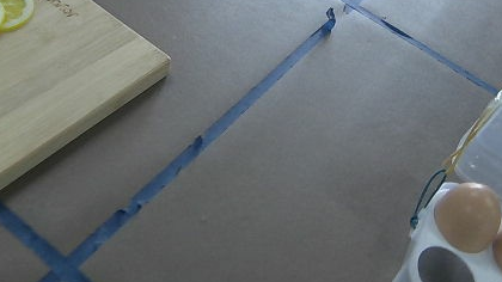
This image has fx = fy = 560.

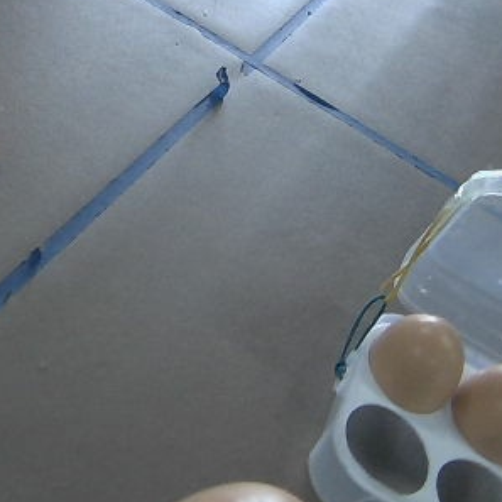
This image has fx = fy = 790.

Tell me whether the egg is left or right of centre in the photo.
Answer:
right
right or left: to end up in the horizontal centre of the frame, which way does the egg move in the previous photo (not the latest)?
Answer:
left
